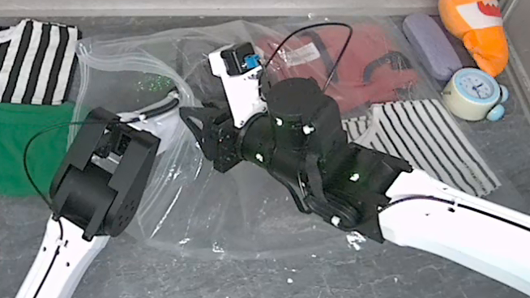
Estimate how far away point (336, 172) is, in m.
0.62
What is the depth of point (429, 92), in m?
1.09
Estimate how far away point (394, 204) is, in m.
0.55
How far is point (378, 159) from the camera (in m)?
0.60
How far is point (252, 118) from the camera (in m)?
0.69
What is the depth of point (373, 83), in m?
1.08
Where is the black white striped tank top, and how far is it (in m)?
(28, 60), 1.143 m
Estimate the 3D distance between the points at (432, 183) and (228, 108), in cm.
22.7
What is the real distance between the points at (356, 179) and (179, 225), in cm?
27.0
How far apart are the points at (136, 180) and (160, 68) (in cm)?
17.5
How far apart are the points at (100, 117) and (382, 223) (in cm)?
33.9
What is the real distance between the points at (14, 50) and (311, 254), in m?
0.67
